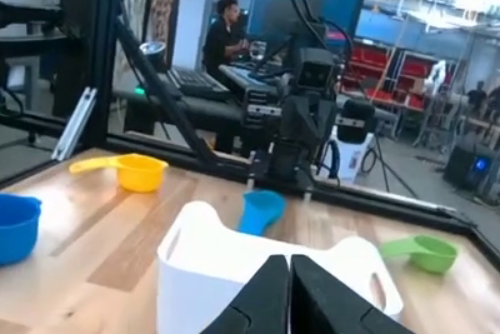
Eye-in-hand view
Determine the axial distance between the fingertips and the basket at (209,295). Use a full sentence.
In the pointing direction, the distance still to close between the jaws and the basket at (209,295) is 158 mm.

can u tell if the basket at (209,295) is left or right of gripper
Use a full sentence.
Relative to the end effector, the basket at (209,295) falls on the left.

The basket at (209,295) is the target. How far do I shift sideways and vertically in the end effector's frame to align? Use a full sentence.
The sideways and vertical offset from the gripper's axis to the basket at (209,295) is 43 mm left and 110 mm down.

